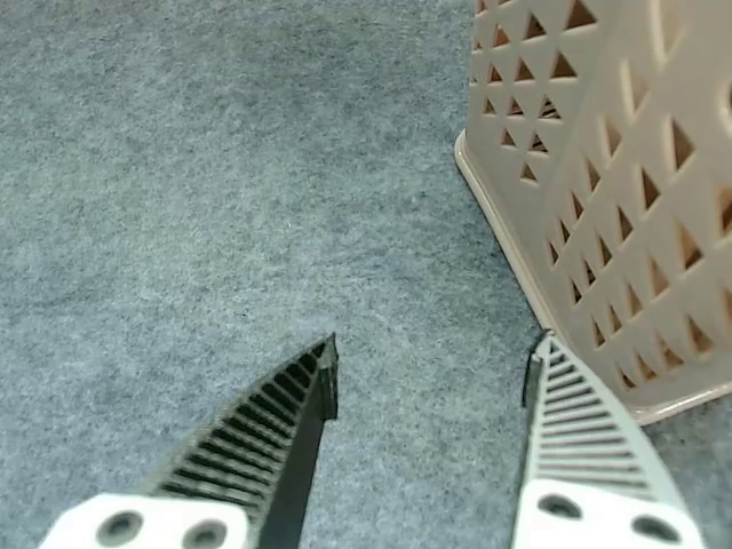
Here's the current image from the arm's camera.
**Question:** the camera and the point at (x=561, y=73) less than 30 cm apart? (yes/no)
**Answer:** Yes.

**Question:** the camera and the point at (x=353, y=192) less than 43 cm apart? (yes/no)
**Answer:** Yes.

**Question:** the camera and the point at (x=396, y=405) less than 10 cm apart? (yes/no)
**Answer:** No.

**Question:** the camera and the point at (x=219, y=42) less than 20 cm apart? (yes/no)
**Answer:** No.

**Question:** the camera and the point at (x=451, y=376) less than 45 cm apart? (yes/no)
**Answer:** Yes.

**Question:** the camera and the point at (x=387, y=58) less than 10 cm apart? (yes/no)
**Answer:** No.

